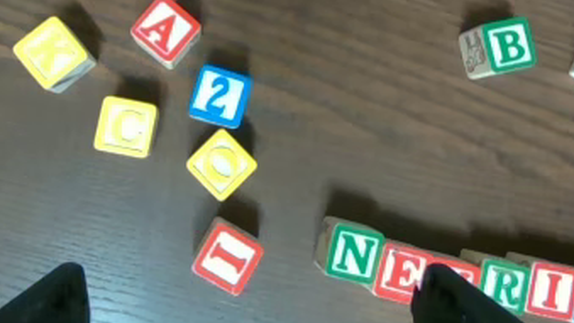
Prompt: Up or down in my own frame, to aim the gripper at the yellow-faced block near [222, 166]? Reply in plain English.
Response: To aim directly at the yellow-faced block near [222, 166], the end effector must shift, in its own frame, down.

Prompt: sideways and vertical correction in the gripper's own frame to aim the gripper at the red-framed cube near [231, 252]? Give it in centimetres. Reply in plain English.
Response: The sideways and vertical offset from the gripper's axis to the red-framed cube near [231, 252] is 0.9 centimeters left and 13.6 centimeters down.

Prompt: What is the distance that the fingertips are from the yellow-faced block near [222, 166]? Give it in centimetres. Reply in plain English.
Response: From the fingertips, the distance to the yellow-faced block near [222, 166] comes to 21.2 centimeters.

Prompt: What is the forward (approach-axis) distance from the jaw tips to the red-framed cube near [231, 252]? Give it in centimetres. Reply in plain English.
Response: To be level with the red-framed cube near [231, 252], the gripper must still advance 16.6 centimeters.

